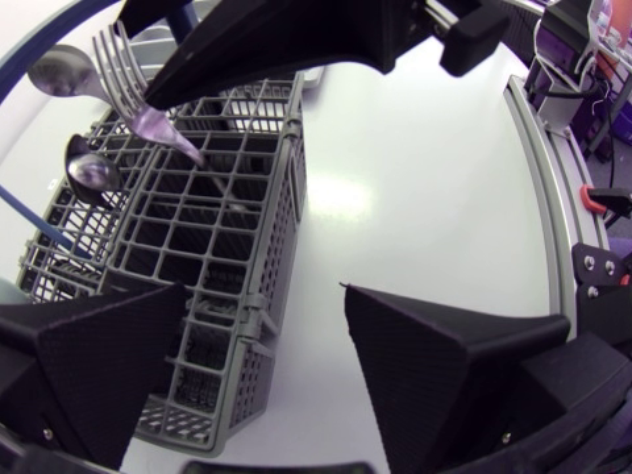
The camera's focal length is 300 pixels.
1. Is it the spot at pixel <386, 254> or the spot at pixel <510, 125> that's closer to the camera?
spot at pixel <386, 254>
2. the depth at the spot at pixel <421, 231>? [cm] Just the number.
25.9
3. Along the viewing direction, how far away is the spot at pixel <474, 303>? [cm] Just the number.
22.7
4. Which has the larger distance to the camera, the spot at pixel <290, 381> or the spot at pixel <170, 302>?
spot at pixel <290, 381>
